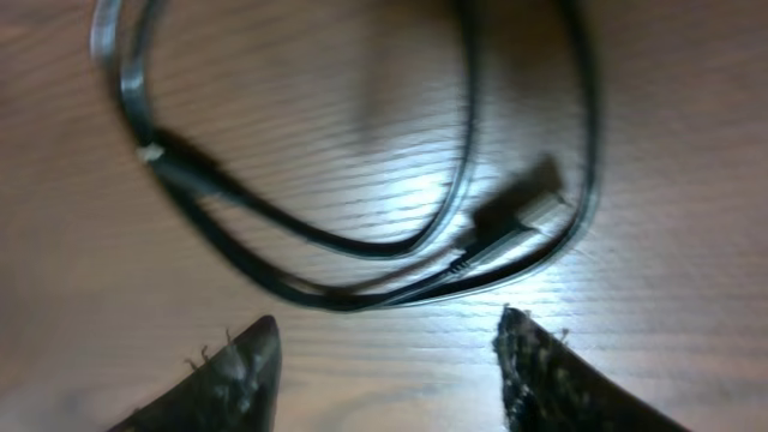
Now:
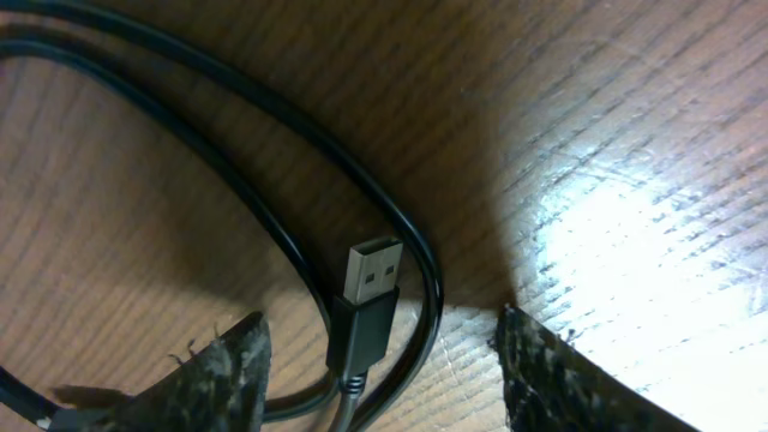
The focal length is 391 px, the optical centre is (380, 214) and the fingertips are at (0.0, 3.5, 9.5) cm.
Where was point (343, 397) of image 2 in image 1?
[442, 272]
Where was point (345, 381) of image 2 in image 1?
[464, 263]
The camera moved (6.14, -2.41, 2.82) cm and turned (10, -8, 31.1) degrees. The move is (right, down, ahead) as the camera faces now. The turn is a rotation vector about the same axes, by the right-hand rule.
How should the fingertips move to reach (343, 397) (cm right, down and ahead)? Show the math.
Same point in image 1: (442, 272)
Lens distortion: small
Without the rotation = (442, 272) rotated by (-10, 8, -31.1) degrees = (542, 285)
Shift in x = 542 − 343 = 199 px
Pixels from centre = 542 − 380 = 162 px
Depth = (focal length × move right − pixels from centre × move ahead) / shift = (391 × 6.14 − 162 × 2.82) / 199 = (2400.74 − 456.84) / 199 = 1943.9 / 199 = 9.8 cm
Right of the camera = (x − centre x) × depth / focal length = (343 − 380) × 9.8 / 391 = -0.9 cm
Down from the camera = (y − centre y) × depth / focal length = (397 − 214) × 9.8 / 391 = 4.6 cm
From the fingertips = (right, down, depth) − fingertips = (-0.9, 4.6, 9.8) − (0.0, 3.5, 9.5) = (-0.9, 1.1, 0.3) cm
Between the fingers? maybe
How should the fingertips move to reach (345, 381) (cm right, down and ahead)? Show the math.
Same point in image 1: (464, 263)
Lens distortion: small
Without the rotation = (464, 263) rotated by (-10, 8, -31.1) degrees = (557, 265)
Shift in x = 557 − 345 = 212 px
Pixels from centre = 557 − 380 = 177 px
Depth = (focal length × move right − pixels from centre × move ahead) / shift = (391 × 6.14 − 177 × 2.82) / 212 = (2400.74 − 499.14) / 212 = 1901.6 / 212 = 9.0 cm
Right of the camera = (x − centre x) × depth / focal length = (345 − 380) × 9.0 / 391 = -0.8 cm
Down from the camera = (y − centre y) × depth / focal length = (381 − 214) × 9.0 / 391 = 3.8 cm
From the fingertips = (right, down, depth) − fingertips = (-0.8, 3.8, 9.0) − (0.0, 3.5, 9.5) = (-0.8, 0.3, -0.5) cm
Between the fingers? yes
